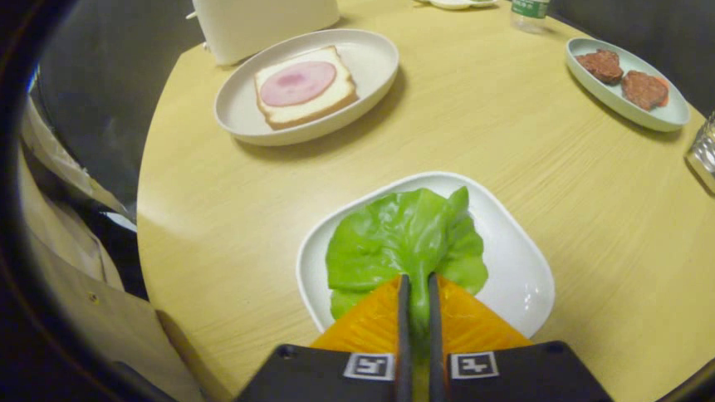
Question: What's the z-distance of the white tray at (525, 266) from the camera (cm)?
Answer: approximately 14.6 cm

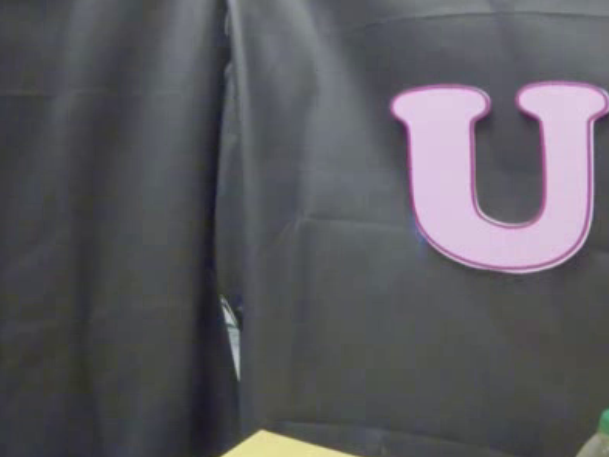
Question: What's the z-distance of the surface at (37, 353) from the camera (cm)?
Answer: approximately 62.1 cm

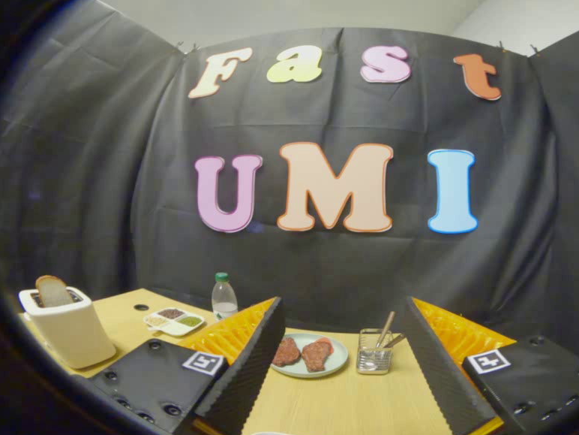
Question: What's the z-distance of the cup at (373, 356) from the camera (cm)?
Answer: approximately 44.4 cm

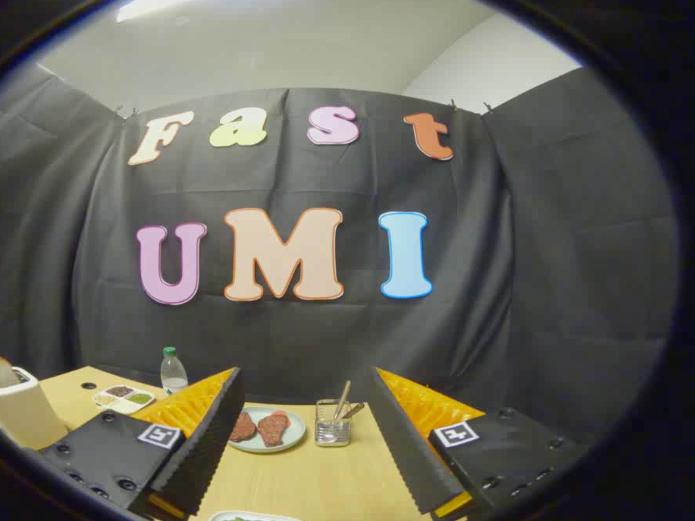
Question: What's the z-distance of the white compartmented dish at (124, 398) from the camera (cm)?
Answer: approximately 36.3 cm

